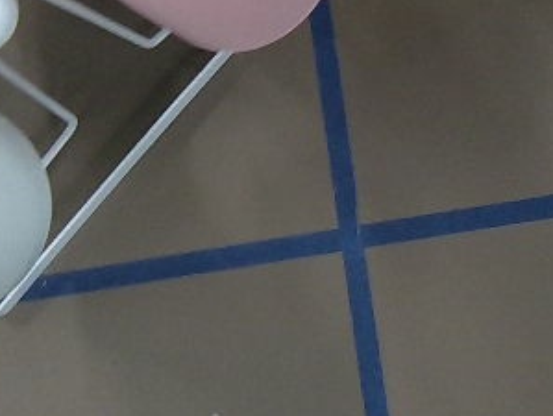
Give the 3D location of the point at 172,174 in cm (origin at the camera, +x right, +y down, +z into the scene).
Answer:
(-4.4, -1.4, 37.1)

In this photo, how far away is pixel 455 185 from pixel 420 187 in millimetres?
15

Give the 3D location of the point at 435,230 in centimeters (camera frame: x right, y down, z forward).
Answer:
(6.7, 0.9, 36.1)

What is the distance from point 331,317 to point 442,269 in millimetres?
51

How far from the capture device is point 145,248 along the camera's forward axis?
37.2cm

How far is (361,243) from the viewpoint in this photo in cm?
36.4

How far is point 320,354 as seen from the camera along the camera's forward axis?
36.6cm

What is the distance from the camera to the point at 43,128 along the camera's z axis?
0.374 meters

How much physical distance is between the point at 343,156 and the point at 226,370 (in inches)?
4.03

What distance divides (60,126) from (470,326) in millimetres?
193

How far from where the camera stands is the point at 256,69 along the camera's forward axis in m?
0.367

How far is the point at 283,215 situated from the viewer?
0.367 m

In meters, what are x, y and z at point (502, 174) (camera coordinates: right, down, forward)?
(0.096, -0.014, 0.359)

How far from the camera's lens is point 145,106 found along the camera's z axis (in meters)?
0.371

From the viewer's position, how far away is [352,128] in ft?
1.194

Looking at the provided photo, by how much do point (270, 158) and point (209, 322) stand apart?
7.4 centimetres

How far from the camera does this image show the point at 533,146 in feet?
1.172

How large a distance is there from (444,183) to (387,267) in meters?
0.043
